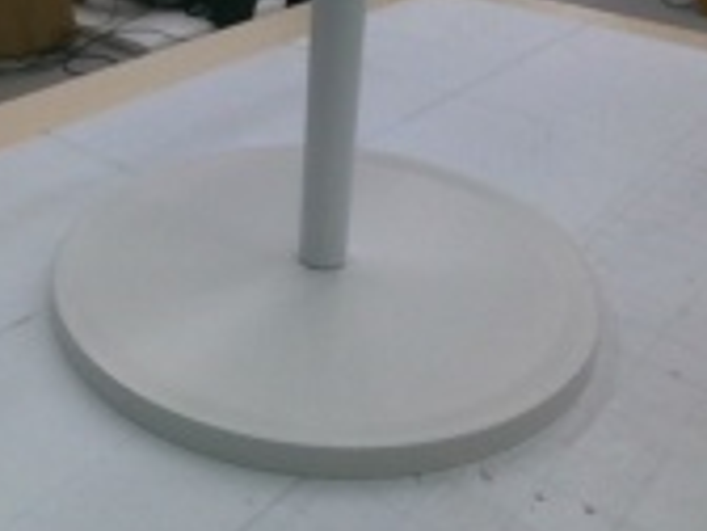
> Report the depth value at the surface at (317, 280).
350mm
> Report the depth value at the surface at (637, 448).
305mm
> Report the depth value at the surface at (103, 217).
377mm
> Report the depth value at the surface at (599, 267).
398mm
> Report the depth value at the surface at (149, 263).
349mm
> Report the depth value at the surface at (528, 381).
310mm
